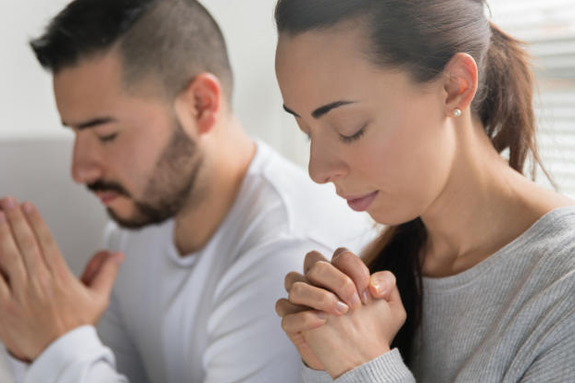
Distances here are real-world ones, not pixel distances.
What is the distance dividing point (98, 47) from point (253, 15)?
1.67 meters

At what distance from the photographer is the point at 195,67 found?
1.43 metres

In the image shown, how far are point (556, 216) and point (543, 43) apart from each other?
108cm

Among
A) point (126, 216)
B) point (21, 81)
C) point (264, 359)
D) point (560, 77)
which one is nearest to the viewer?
point (264, 359)

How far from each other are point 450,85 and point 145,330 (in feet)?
2.68

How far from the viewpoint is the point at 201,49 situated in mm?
1448

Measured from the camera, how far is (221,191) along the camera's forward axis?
142cm

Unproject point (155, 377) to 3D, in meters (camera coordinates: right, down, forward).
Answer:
(-0.24, 0.34, 1.52)

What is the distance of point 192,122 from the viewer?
1.39 meters

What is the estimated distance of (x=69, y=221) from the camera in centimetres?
262

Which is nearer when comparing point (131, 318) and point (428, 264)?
point (428, 264)

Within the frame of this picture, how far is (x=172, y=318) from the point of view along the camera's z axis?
1.39m

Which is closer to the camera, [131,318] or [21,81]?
[131,318]

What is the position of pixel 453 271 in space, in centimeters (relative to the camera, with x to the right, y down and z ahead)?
(20, 9, 100)

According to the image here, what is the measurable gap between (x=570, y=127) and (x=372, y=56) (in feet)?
3.71

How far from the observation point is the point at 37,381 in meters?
1.21

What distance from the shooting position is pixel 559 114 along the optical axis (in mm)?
1905

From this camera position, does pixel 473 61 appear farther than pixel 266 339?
No

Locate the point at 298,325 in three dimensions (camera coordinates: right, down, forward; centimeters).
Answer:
(1, 15, 92)

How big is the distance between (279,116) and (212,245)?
1722mm

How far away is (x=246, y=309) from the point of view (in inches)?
47.2

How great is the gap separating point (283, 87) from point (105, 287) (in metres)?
0.53

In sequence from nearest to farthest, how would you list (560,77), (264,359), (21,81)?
(264,359) → (560,77) → (21,81)
